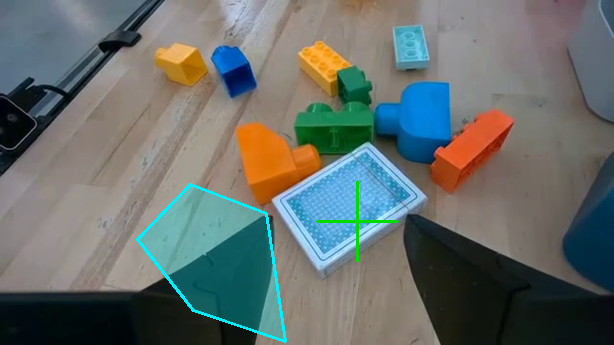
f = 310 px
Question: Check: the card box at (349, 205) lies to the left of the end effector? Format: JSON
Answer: {"answer": false}

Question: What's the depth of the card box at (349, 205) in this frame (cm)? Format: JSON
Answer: {"answer_cm": 21.9}

